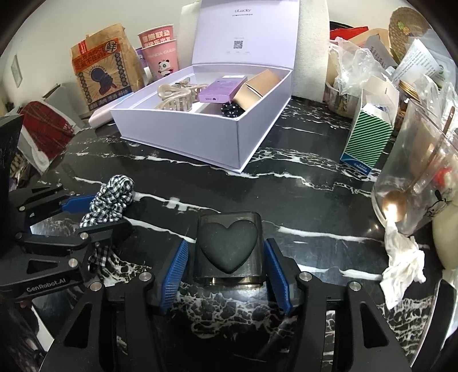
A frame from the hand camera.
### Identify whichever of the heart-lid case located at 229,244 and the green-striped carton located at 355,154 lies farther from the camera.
green-striped carton

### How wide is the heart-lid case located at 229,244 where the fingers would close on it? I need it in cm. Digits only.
4.2

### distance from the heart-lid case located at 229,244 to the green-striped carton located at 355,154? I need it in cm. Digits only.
17.2

